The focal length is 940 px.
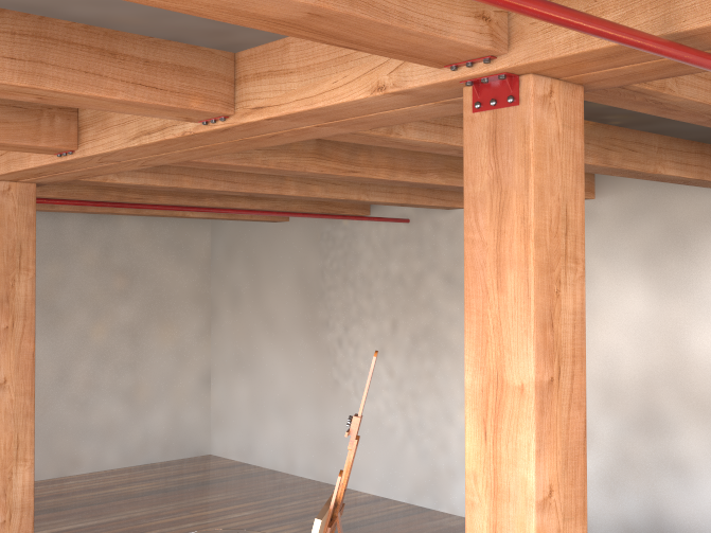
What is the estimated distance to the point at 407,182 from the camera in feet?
22.6

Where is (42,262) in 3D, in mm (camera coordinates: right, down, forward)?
(-3777, -52, 11316)

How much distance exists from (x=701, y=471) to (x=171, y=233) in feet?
24.5

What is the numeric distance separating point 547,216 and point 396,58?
27.5 inches

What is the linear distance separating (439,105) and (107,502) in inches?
311

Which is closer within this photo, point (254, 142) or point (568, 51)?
point (568, 51)

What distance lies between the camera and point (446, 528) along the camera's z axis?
359 inches

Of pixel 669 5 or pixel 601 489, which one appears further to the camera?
pixel 601 489

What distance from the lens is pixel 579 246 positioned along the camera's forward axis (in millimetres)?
3148

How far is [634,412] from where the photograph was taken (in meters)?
8.12

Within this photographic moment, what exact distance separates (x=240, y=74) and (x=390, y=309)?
21.5ft

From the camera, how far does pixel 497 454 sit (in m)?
3.08

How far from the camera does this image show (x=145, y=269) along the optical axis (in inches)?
483

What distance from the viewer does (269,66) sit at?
3.82 m

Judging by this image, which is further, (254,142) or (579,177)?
(254,142)

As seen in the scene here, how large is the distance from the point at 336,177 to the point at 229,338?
6.49 meters

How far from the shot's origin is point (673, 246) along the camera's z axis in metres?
7.86

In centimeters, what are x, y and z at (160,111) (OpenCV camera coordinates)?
(-81, -65, 390)

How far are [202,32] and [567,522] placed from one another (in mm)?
2249

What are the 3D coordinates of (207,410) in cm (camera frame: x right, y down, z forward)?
(-203, 197, 1288)

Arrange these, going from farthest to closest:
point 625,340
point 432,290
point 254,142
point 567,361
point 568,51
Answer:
1. point 432,290
2. point 625,340
3. point 254,142
4. point 567,361
5. point 568,51

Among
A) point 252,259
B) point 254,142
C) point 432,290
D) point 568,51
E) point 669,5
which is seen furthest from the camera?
point 252,259

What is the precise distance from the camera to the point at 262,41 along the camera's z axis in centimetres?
381
